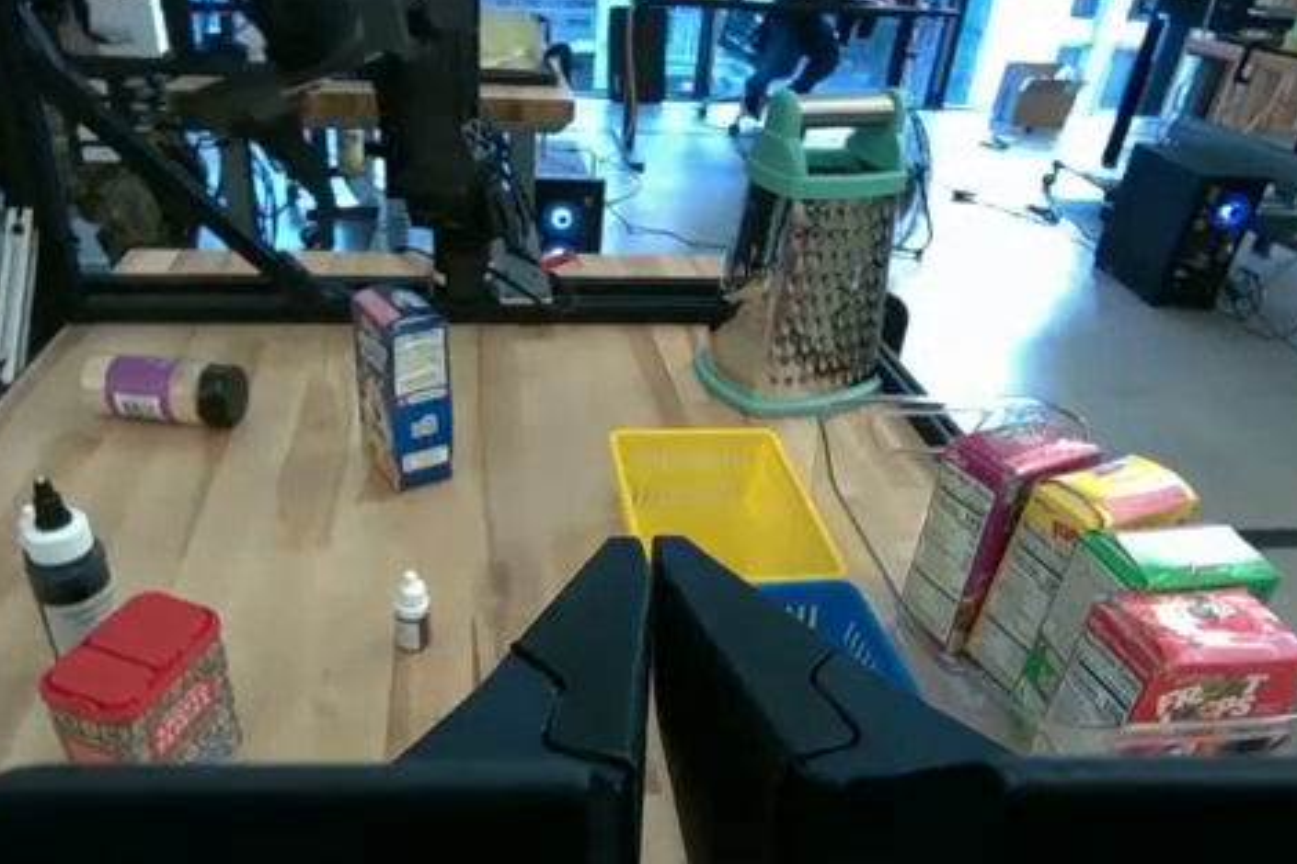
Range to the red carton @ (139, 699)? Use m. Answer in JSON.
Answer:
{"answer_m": 0.355}
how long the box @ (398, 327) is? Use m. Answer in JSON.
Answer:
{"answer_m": 0.133}
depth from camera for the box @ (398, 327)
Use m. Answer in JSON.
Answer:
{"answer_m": 0.557}
